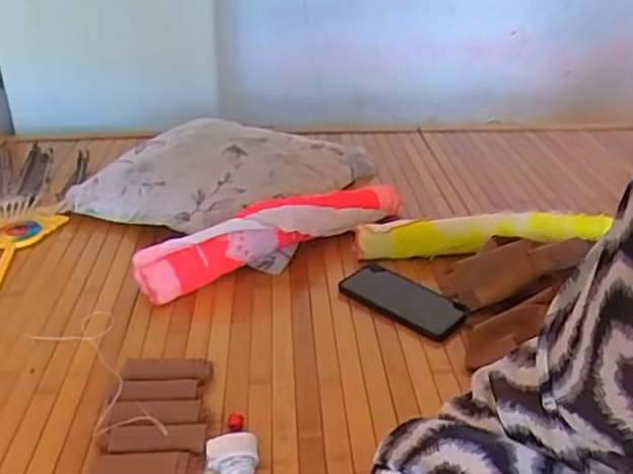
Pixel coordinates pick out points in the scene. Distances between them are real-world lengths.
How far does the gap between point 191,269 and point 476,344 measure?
15.06 inches

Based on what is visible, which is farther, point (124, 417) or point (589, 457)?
point (124, 417)

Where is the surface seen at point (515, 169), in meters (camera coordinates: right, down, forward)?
(0.425, -0.144, 1.308)

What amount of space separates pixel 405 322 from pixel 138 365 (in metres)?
0.331

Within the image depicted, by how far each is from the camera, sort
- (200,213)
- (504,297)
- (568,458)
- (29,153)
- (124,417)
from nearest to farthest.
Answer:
(568,458) → (124,417) → (504,297) → (200,213) → (29,153)

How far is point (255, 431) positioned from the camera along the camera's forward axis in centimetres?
62.3

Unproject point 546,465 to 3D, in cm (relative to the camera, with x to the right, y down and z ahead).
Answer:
(11.3, 11.3, 30.2)

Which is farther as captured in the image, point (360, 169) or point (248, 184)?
point (360, 169)

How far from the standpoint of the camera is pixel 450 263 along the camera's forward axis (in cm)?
90.1

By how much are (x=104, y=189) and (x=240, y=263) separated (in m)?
0.288

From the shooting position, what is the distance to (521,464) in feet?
1.008

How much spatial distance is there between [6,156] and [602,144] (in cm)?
122.9

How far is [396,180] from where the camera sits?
126.4 cm

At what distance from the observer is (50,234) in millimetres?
961

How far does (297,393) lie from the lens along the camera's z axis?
0.671 m

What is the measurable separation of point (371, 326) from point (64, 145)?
75.9 centimetres

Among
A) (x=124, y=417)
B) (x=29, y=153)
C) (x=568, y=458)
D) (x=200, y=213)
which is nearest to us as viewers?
(x=568, y=458)

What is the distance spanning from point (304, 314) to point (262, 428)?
0.699 feet

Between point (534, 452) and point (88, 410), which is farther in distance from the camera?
point (88, 410)

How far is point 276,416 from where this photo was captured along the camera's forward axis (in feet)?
2.103

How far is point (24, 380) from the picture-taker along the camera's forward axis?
0.681m

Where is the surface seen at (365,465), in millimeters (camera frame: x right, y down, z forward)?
(47, 220, 589)

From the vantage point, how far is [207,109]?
175.8 centimetres
